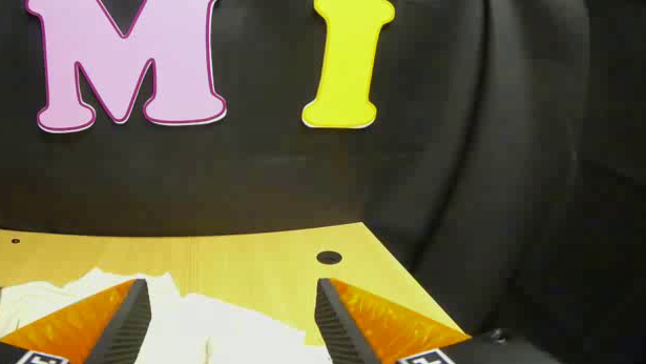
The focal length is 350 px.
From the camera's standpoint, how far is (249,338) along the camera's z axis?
17.48 inches

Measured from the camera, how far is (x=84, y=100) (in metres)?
0.465

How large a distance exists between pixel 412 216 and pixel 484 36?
21.38 inches

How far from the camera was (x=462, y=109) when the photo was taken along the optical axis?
0.772m

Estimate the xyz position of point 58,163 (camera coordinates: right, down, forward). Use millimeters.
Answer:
(-509, -24, 510)

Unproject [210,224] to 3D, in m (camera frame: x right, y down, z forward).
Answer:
(-0.242, 0.111, 0.712)

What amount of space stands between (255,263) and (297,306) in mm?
158

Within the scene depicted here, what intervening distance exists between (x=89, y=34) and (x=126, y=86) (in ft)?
0.419

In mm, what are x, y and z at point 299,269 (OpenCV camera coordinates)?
(-38, 198, 654)

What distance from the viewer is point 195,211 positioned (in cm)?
68.1

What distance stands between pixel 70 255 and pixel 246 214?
40.5 cm

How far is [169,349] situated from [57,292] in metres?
0.252

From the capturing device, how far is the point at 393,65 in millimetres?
677

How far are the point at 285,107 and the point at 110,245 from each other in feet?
1.668

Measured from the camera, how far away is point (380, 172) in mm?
803

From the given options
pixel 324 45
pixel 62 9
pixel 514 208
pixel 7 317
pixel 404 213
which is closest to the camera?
pixel 7 317

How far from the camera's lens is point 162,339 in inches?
16.41

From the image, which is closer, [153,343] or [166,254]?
[153,343]

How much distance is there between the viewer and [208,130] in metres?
0.593

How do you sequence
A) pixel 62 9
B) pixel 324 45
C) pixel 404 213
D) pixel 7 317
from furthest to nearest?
pixel 404 213 → pixel 324 45 → pixel 62 9 → pixel 7 317

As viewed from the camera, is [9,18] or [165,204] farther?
[165,204]

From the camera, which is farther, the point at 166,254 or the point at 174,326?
the point at 166,254

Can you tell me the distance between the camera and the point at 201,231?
2.345ft
